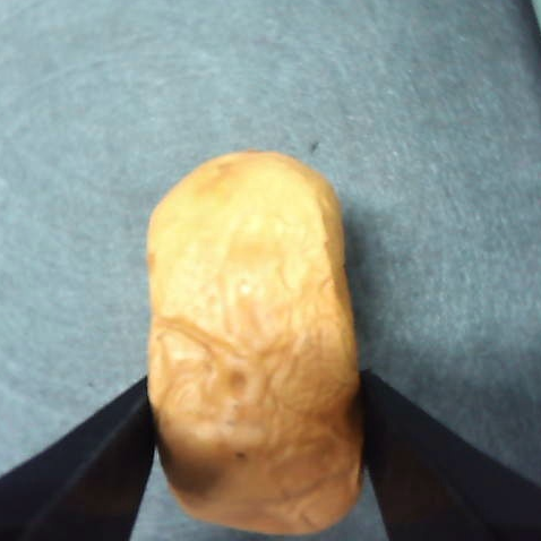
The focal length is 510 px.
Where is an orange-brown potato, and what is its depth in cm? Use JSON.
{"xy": [249, 326], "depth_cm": 9.7}
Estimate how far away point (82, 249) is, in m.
0.154
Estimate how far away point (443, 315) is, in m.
0.150
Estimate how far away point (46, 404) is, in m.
0.149
